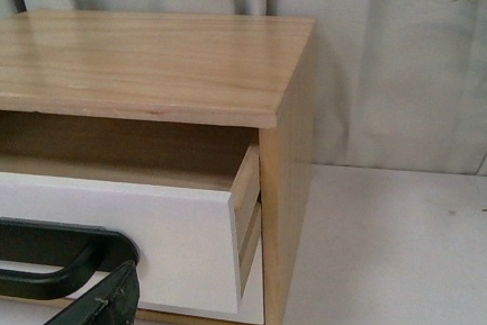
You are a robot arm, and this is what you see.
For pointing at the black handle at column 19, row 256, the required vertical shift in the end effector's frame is down.
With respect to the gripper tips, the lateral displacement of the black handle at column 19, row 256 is 15.2 cm to the left.
